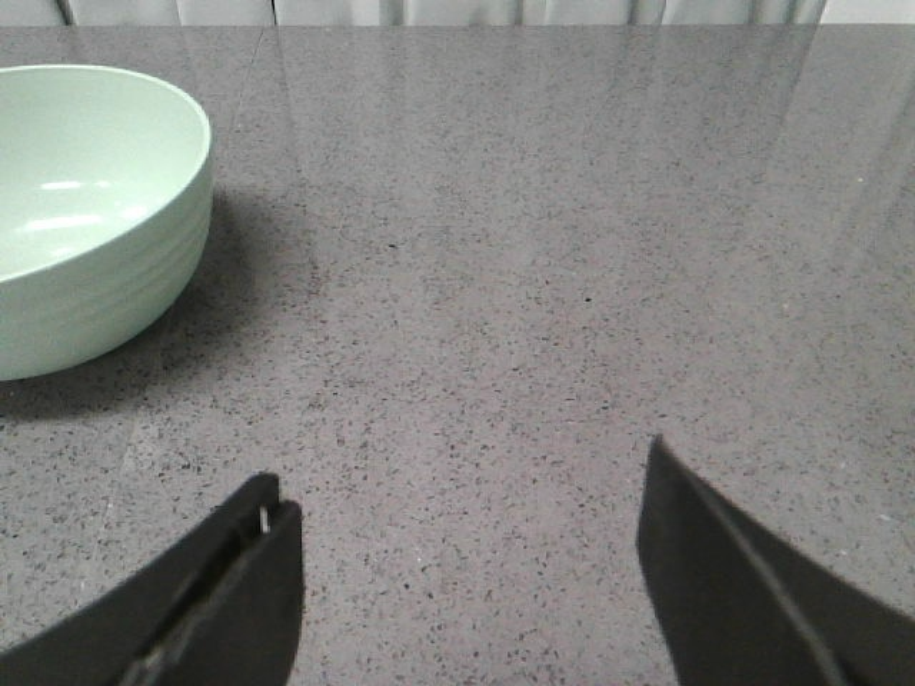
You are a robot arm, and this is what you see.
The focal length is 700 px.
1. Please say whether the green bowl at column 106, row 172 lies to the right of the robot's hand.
no
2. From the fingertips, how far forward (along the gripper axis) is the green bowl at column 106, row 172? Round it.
approx. 32 cm
